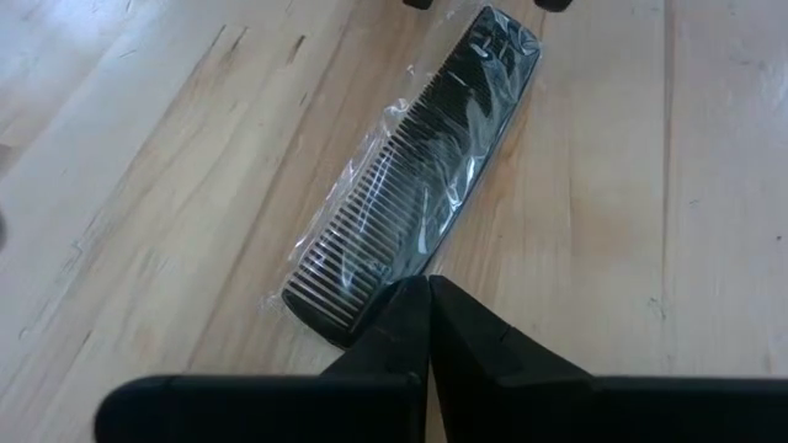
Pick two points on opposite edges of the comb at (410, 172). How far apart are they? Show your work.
Actual span ≈ 3.1 cm
Edge pixels: (378, 149), (460, 208)
Apparent span = sqrt((460 - 378)^2 + (208 - 149)^2) = 101 px
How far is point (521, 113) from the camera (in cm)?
13.6
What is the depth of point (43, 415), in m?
0.105
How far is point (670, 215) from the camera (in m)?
0.116
